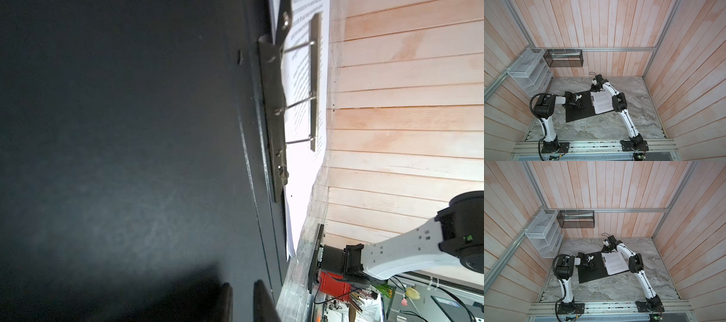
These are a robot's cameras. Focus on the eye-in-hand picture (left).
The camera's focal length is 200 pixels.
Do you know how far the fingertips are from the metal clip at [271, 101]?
About 8.5 cm.
